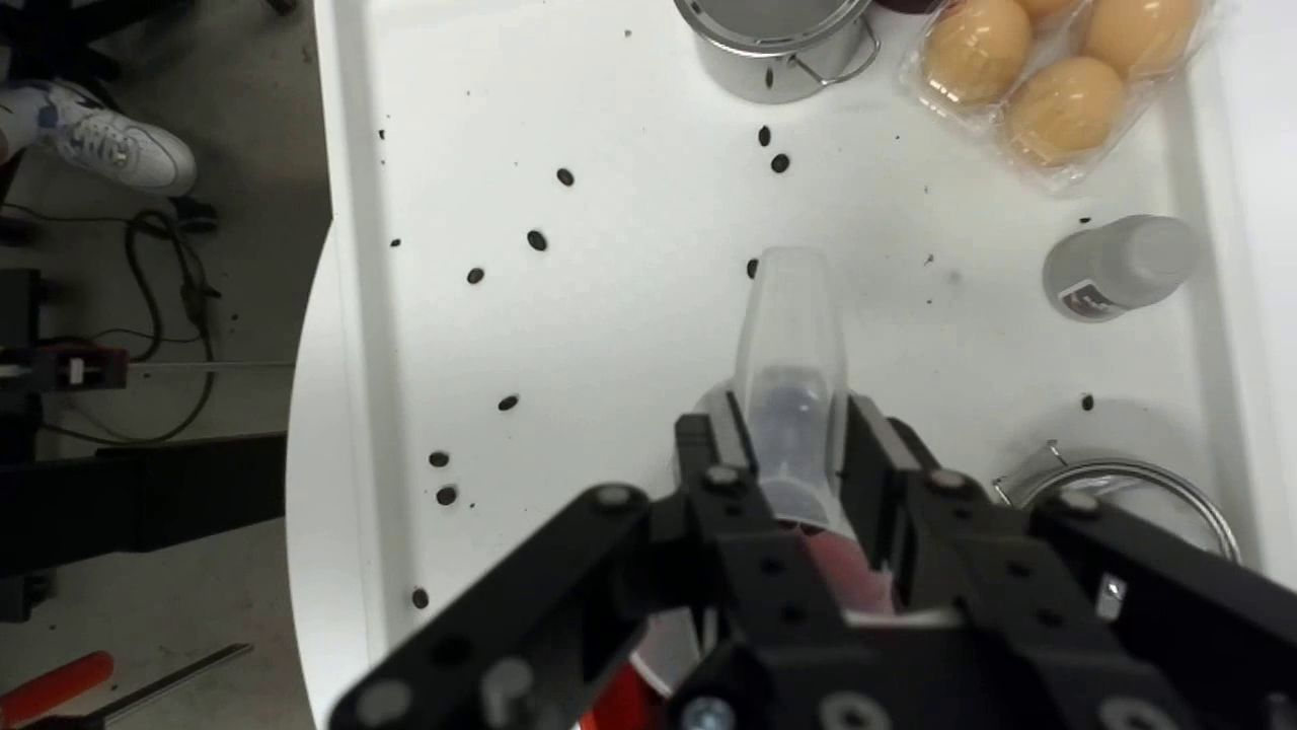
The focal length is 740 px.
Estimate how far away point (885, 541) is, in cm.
14.0
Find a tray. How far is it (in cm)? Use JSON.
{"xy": [488, 92], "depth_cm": 42.8}
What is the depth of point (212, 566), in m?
1.296
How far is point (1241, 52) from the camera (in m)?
0.367
